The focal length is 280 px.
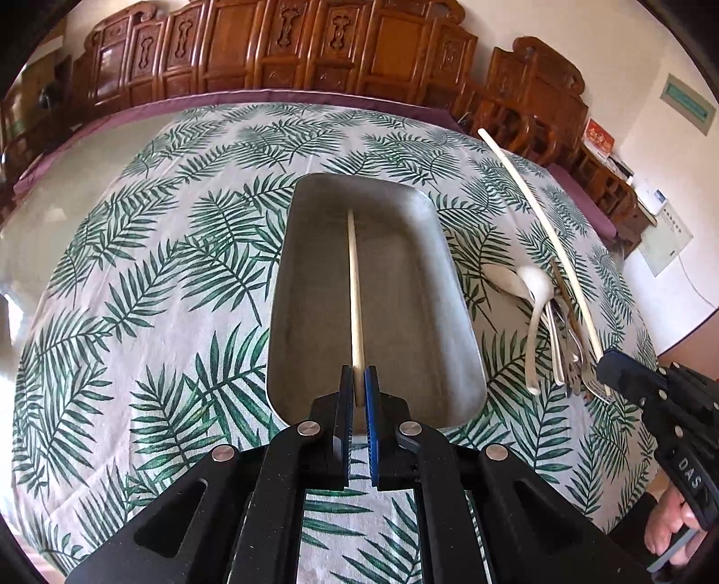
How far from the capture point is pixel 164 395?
15.0cm

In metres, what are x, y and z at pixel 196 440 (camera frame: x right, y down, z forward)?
(-0.105, 0.087, 0.141)

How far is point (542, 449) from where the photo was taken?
178 mm

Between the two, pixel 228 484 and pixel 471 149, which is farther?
pixel 471 149

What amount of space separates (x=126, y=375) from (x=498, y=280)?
1.150ft

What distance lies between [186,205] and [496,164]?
1.865 feet

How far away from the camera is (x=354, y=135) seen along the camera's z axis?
397 mm

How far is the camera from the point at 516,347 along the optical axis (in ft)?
0.759

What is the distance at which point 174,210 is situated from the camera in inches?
9.42

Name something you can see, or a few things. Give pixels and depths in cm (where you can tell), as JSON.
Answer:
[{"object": "long grey tray", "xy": [454, 288], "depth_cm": 18.6}, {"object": "pale chopstick", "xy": [354, 297]}]

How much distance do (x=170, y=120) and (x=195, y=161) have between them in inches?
10.04

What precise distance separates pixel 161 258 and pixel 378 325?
0.207m

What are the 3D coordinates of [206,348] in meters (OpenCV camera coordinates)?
(-0.109, 0.031, 0.176)

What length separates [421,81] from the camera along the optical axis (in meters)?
0.873

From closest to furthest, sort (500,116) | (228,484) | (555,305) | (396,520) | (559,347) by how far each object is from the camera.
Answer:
(228,484) < (396,520) < (559,347) < (555,305) < (500,116)

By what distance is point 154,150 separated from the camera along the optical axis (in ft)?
1.001

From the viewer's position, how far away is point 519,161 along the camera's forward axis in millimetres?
552

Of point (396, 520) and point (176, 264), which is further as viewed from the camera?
point (176, 264)
